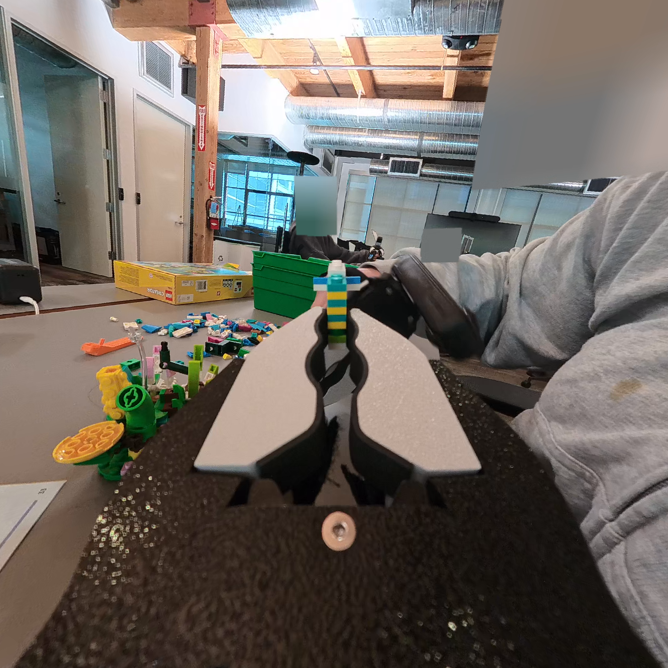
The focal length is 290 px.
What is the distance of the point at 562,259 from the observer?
1.102 feet

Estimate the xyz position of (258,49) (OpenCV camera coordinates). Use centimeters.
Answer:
(-98.0, -369.2, 371.2)

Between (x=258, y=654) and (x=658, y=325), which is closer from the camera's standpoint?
(x=258, y=654)

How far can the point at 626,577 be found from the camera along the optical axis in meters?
0.135

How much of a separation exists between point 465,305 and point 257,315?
408mm

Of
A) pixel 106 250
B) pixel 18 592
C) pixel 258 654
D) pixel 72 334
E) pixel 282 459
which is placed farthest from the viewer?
pixel 106 250

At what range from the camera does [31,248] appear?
306.6 centimetres

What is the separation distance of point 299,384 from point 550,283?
0.384 metres

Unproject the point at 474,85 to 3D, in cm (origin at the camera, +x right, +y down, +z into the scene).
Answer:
(199.9, -353.5, 403.9)

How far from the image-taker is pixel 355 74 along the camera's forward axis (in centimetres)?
382.9

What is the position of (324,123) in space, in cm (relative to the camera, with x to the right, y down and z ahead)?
(-16.1, -339.5, 459.8)

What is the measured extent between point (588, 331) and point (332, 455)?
12.35 inches

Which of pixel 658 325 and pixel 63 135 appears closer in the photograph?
pixel 658 325

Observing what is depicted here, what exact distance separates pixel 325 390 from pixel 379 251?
2113 mm

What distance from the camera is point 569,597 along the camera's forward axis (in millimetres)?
45

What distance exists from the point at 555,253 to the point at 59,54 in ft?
16.598

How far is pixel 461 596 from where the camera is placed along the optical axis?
0.043m

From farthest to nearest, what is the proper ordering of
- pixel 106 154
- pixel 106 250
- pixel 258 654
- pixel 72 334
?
pixel 106 250 > pixel 106 154 > pixel 72 334 > pixel 258 654

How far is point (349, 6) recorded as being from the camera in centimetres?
208.9

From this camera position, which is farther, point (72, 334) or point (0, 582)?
point (72, 334)

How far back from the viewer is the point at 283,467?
6.7 cm

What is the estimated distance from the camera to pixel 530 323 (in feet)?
1.179

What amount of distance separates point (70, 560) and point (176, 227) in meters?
5.576
